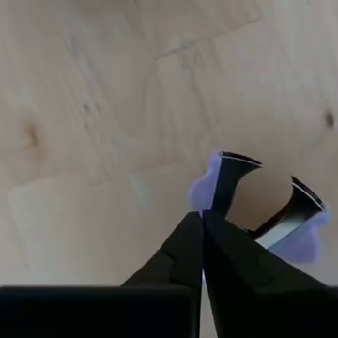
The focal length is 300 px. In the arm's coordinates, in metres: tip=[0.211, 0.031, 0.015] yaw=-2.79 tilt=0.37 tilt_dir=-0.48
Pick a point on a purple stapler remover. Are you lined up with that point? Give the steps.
Purple stapler remover: at (301, 239)
Spot straight below the gripper: (207, 209)
Error right in the image ≈ 0.039 m
Error up in the image ≈ -0.011 m
Image right, in the arm's axes = (cos(yaw), sin(yaw)) = (cos(-2.79), sin(-2.79)) = (-0.939, -0.344)
Image up, in the arm's axes = (-sin(yaw), cos(yaw)) = (0.344, -0.939)
Move = error right × image right + error up × image up = 0.039 × (-0.939, -0.344) + (-0.011) × (0.344, -0.939) = (-0.040, -0.003) m
Goal = tip + move = (0.211, 0.031) + (-0.040, -0.003) = (0.171, 0.028) m
Distance to move = √((-0.040)² + (-0.003)²) = 0.040 m
Lined up (within 0.02 m)? 0.040 ≥ 0.02, so no
